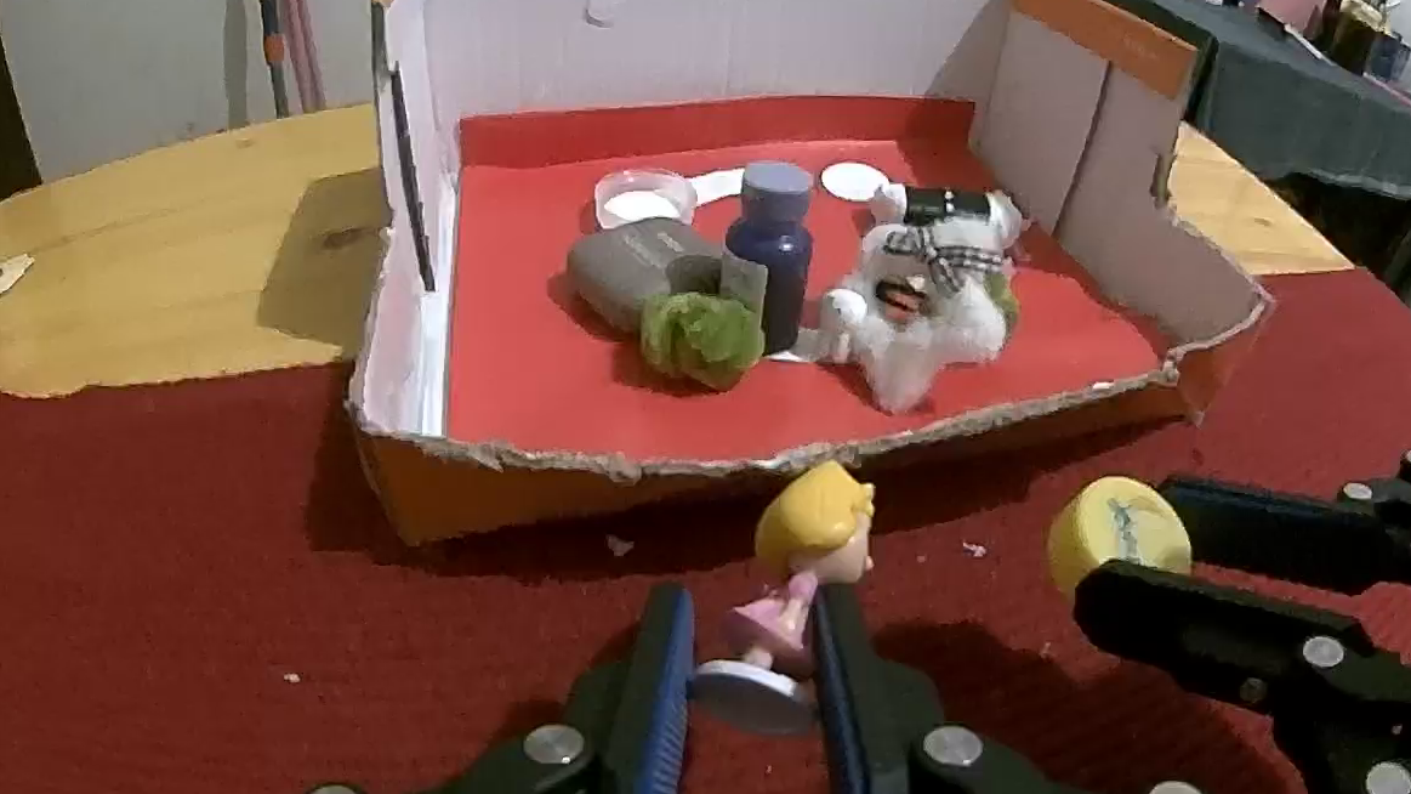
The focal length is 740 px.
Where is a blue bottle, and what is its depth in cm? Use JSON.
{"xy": [773, 234], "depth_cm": 21.4}
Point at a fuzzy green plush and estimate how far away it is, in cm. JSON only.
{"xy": [705, 339], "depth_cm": 20.6}
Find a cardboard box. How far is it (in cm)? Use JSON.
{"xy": [510, 32], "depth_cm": 27.3}
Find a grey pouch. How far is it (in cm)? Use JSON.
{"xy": [618, 268], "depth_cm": 23.5}
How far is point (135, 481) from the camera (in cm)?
17.9
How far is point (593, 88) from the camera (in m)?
0.303
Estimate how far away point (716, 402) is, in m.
0.220
